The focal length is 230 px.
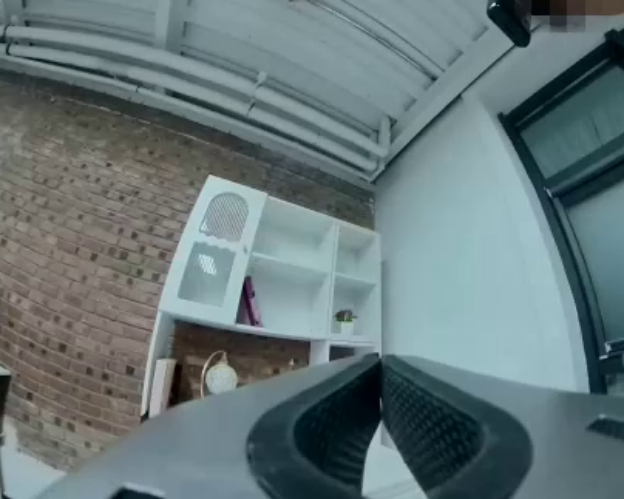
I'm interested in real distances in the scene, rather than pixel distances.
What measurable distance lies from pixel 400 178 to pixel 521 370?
58.02 inches

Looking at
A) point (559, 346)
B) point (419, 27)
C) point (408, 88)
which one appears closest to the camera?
point (559, 346)

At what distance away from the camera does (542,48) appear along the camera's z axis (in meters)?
0.608

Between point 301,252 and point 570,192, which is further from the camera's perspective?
point 301,252

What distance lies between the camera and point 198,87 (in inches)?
51.14

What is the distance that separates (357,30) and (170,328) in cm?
197.0

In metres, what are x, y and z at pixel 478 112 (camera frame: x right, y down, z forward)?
(0.910, -0.807, 0.980)

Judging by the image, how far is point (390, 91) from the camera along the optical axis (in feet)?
4.717

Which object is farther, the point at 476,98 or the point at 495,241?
the point at 476,98

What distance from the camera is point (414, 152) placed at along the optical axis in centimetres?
154.0

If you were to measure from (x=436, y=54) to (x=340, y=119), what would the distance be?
88.8 cm

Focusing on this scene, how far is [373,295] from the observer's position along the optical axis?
126.0 centimetres

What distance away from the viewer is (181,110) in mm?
1492

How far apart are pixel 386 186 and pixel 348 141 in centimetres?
50.6

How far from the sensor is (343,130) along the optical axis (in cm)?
142.5

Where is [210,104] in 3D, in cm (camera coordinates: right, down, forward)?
(-72.6, -95.1, 142.6)

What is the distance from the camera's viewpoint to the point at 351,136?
4.739 ft

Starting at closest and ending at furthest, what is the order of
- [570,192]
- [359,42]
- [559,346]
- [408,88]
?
[559,346] < [570,192] < [359,42] < [408,88]

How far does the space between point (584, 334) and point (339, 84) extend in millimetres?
2043

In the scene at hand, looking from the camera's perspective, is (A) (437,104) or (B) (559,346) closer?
(B) (559,346)

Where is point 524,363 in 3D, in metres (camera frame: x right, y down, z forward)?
(0.692, 0.415, 0.539)

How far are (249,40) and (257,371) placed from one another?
2.032 m

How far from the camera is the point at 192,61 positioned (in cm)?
115.6
